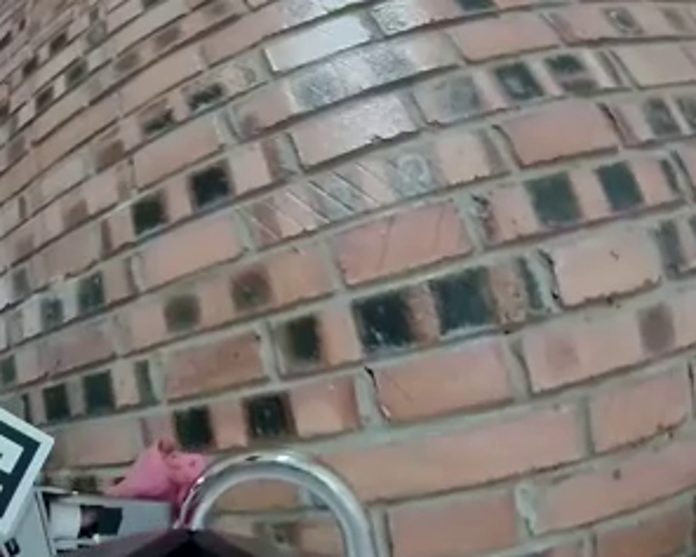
- Give me the depth of the faucet @ <283, 466>. [cm]
- 21.3 centimetres
- Find the depth of the surface at <243, 158>. [cm]
- 35.7 centimetres
- Which one is closer up, the surface at <473, 527> or the surface at <139, 515>?
- The surface at <139, 515>
- The surface at <55, 69> vs the surface at <417, 499>: how much deeper into the scene is the first? [cm]
- 14.9 centimetres
- Estimate the distance between the camera and the surface at <273, 393>. [cm]
- 30.6 centimetres
- I want to know how far the surface at <346, 191> is from the camera. [cm]
- 34.2 centimetres
- Distance between the faucet @ <283, 466> and the surface at <417, 499> please
[cm]
- 13.9 centimetres
